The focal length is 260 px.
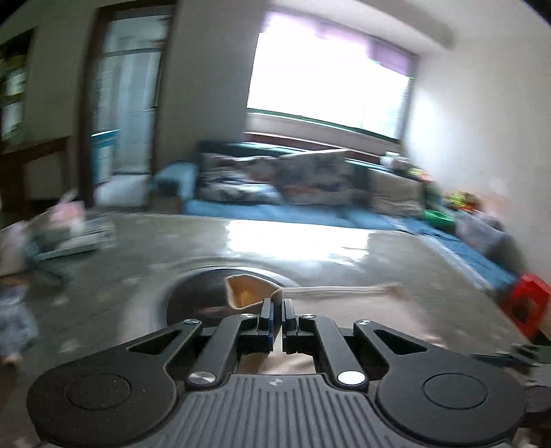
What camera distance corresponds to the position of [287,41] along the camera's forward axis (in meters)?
2.229

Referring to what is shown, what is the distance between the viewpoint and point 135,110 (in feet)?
10.577

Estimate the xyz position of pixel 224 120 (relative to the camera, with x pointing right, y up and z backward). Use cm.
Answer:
(-44.0, 102.0, -193.1)

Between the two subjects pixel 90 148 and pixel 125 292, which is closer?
pixel 125 292

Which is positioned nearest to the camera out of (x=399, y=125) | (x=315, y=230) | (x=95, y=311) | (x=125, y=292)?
(x=95, y=311)

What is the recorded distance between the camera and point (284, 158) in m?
2.000

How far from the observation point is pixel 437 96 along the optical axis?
2.206m

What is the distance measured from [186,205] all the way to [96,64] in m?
1.791

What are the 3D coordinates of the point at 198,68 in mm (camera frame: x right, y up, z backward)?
(-649, 1420, -1668)

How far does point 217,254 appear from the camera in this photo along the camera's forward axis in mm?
488

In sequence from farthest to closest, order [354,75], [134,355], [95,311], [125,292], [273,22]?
[354,75] → [273,22] → [125,292] → [95,311] → [134,355]

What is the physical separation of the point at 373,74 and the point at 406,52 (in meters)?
0.649

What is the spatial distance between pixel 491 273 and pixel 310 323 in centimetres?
193.6

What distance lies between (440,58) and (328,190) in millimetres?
2330

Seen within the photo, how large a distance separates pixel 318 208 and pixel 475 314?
1.589m

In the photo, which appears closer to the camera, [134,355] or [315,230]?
[134,355]

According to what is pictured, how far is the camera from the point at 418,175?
2.397 m

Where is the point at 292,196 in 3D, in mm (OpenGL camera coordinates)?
(117, 368, -2019)

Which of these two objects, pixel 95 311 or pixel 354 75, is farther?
pixel 354 75

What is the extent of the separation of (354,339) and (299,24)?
3243 millimetres

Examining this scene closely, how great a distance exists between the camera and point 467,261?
1429 millimetres

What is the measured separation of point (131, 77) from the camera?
9.607 ft

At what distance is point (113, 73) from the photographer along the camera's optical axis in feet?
8.952
